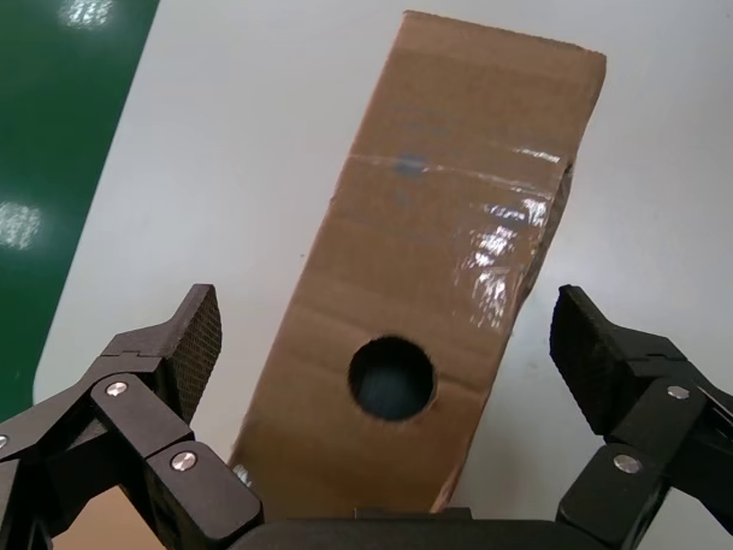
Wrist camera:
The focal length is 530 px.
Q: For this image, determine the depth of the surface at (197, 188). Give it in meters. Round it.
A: 0.39 meters
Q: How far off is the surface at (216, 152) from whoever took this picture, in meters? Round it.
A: 0.40 meters
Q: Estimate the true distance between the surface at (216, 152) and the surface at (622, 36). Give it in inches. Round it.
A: 12 inches
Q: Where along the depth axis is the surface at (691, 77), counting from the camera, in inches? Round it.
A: 14 inches
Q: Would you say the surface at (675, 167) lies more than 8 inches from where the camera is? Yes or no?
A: yes
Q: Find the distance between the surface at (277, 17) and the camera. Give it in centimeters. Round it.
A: 41 centimeters
